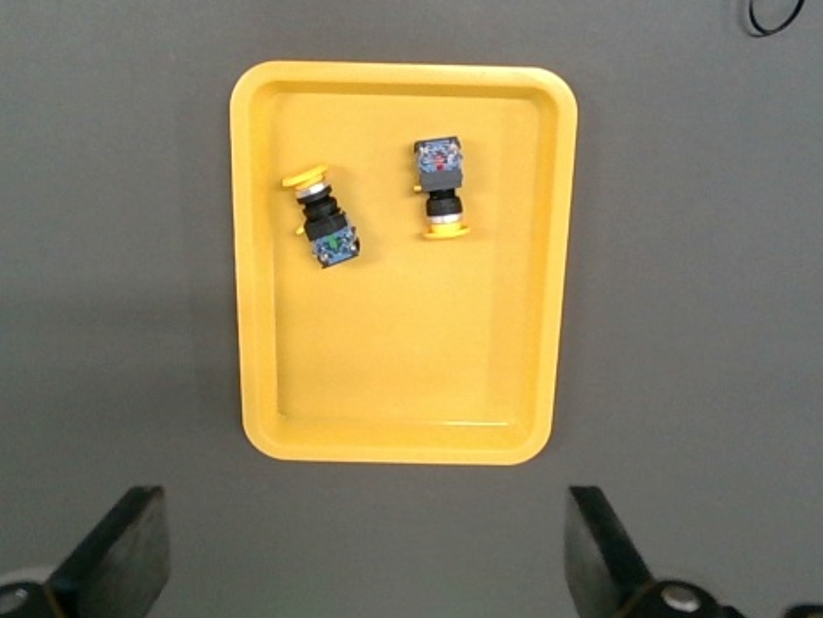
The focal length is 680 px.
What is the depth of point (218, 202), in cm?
56.7
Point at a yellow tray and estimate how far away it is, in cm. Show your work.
Location: (411, 352)
Endpoints: (394, 460), (405, 66)
Size in the image = √((405 - 394)² + (460 - 66)²) = 394 px
Actual size ≈ 33.3 cm
Distance = focal length · actual size / size in the image = 680 · 33.3 / 394 = 57.5 cm
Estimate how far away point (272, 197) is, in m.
0.561
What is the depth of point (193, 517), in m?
0.642
